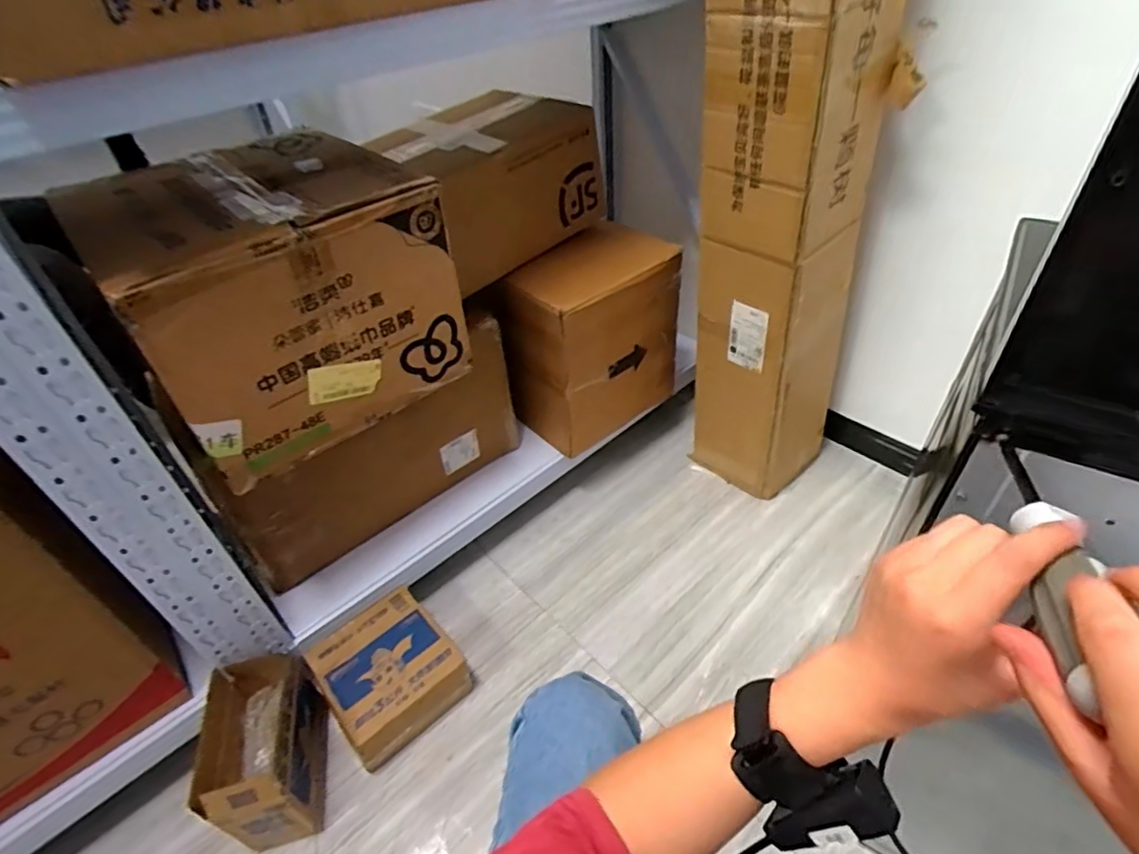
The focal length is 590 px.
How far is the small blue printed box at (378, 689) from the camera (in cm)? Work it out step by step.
Edge pixels: (336, 722), (454, 641)
True size ≈ 24.6 cm
Size in the image = √((454 − 336)² + (722 − 641)²) = 143 px
Distance from the camera = focal length × true size ÷ size in the image = 590 × 24.6 ÷ 143 = 101.5 cm
